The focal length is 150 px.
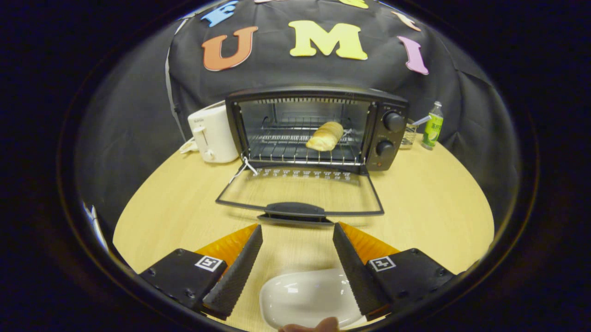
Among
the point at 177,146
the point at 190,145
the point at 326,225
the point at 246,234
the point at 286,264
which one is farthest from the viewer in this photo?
the point at 177,146

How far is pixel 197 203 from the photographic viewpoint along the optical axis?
23.9 cm

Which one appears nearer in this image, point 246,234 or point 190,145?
point 246,234

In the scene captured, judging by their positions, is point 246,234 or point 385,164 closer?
point 246,234

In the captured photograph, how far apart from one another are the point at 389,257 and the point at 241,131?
0.304 m

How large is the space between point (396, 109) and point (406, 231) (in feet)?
0.769

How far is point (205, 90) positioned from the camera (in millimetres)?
522

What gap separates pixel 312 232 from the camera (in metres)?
0.194

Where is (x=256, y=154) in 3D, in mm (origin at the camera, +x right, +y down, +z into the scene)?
(-90, -34, 295)

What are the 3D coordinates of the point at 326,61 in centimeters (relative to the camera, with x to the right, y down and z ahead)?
(11.4, -53.1, 46.2)

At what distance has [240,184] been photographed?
11.28 inches

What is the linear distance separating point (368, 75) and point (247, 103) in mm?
582

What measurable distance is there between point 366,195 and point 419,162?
0.251 m

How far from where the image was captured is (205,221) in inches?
8.02

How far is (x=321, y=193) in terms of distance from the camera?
0.852 ft

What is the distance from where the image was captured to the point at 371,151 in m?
0.261

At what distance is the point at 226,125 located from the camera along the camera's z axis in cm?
28.6
